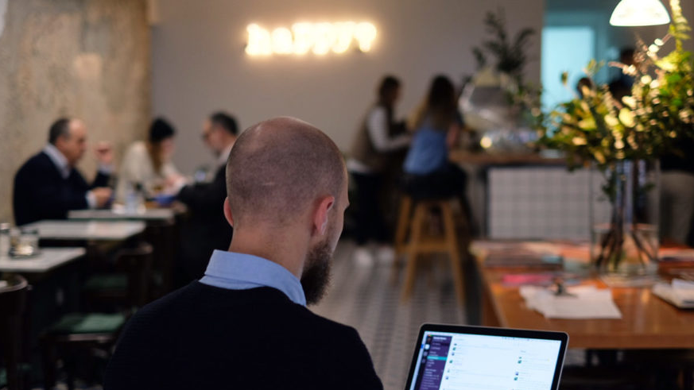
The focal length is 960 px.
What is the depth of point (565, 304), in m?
3.203
